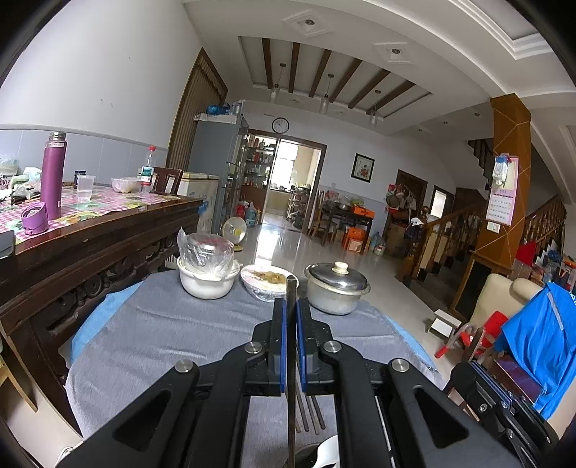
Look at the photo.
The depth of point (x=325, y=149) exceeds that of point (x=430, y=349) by 10.0 feet.
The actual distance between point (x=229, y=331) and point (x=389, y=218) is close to 17.1 feet.
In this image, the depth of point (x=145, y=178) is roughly 2.8 feet.
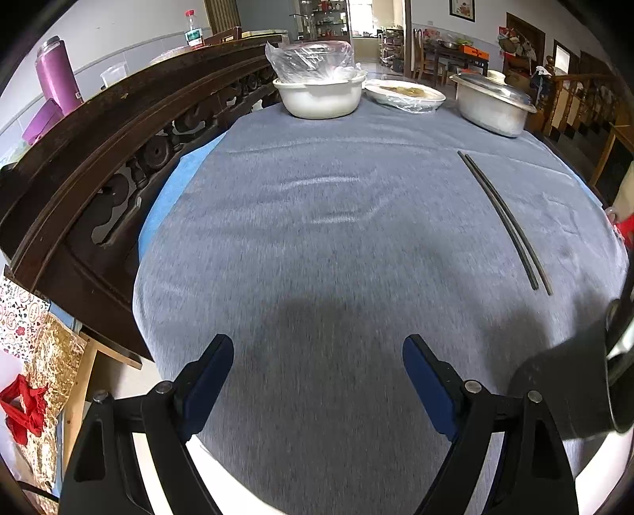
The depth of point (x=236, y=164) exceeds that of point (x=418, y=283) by 0.4 feet.
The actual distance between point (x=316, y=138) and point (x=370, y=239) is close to 0.7 feet.
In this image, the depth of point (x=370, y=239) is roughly 0.7 feet.
